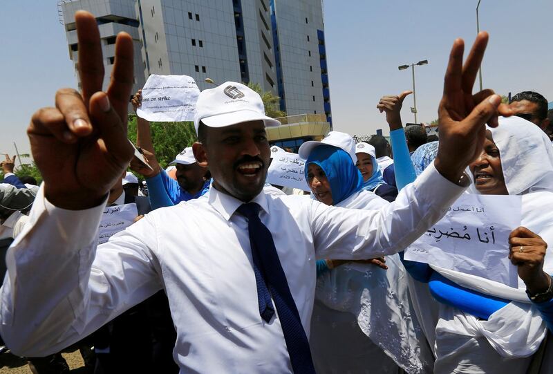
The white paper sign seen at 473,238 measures three hundred two millimetres across.
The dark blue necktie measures seventy-two millimetres across.
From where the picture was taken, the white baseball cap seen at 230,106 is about one thousand one hundred sixty-nine millimetres away.
